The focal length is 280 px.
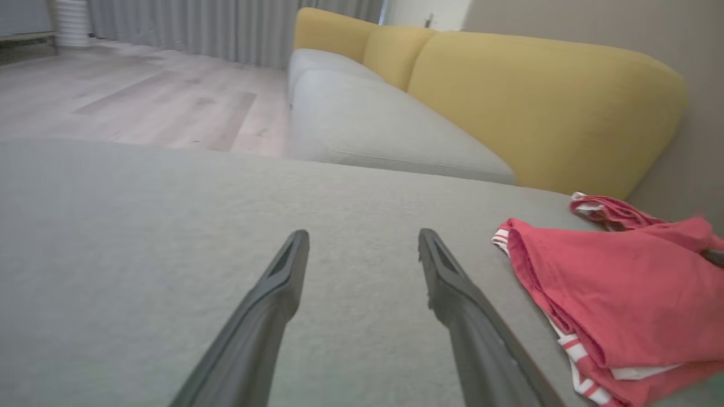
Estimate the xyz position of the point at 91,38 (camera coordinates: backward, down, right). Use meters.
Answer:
(-2.663, -1.842, -2.795)

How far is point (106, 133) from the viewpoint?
1.100 metres

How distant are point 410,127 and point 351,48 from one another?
2.173 metres

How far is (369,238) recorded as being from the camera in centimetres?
25.8

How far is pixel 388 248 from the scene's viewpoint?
0.253 metres

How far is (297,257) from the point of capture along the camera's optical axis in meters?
0.089

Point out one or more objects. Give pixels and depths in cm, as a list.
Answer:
- garment (611, 282): 21.5 cm

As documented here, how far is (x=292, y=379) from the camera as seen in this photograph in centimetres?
15.0

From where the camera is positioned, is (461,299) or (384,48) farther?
(384,48)

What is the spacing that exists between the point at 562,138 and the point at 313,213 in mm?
699

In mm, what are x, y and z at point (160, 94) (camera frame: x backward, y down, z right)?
(-1633, -742, -1227)

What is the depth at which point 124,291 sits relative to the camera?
166mm

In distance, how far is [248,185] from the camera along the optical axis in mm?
296

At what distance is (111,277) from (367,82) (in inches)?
48.61

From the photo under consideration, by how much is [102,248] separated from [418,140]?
627mm

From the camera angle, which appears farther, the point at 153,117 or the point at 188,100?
the point at 188,100

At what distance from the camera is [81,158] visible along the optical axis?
0.284 metres
